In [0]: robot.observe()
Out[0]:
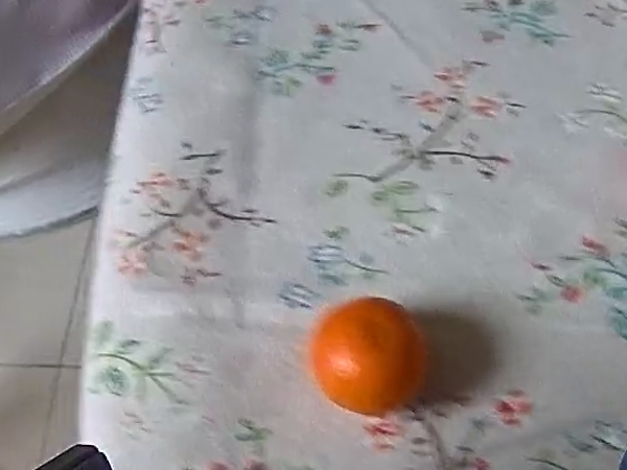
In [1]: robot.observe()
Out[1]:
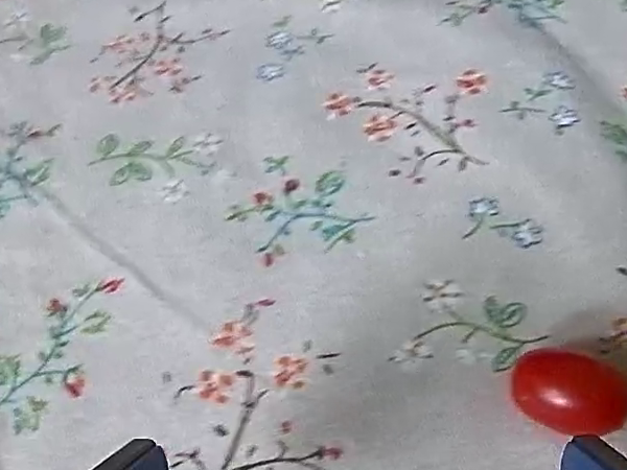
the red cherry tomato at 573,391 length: 31 millimeters.
